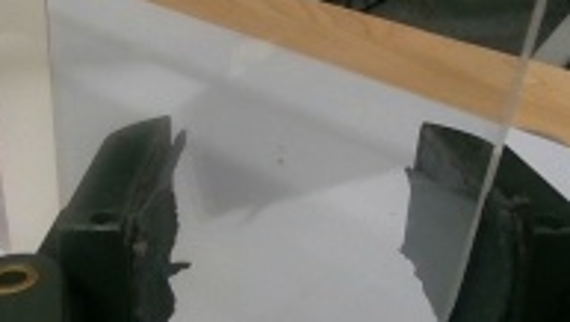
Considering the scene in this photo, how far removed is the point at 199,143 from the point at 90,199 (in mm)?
23

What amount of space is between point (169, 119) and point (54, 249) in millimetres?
32

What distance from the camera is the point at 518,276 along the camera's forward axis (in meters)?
0.077

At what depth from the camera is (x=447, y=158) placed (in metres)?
0.079

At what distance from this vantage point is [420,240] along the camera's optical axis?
0.083 metres

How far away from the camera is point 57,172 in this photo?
0.147 meters

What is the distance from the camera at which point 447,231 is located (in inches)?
3.29

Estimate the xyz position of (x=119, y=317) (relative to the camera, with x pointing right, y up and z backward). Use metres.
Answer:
(-0.019, -0.018, -0.074)

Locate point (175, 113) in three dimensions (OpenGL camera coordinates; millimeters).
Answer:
(-17, 7, -98)

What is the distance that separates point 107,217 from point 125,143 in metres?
0.020

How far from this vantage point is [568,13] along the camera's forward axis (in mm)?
1595

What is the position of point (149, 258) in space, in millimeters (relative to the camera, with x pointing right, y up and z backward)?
(-17, -12, -81)

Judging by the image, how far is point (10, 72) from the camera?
0.145 m

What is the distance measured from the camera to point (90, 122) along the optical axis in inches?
4.91

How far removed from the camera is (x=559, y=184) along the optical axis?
26.4 cm
